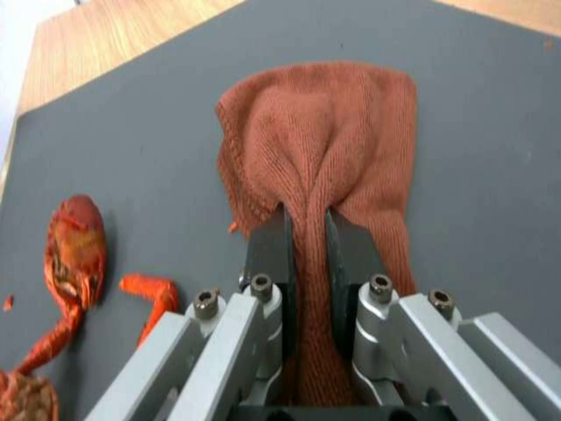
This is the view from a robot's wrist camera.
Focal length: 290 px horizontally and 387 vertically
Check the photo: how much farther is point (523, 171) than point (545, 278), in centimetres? 3.7
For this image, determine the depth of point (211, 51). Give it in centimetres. 35.9
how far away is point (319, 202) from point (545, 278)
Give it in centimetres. 11.6
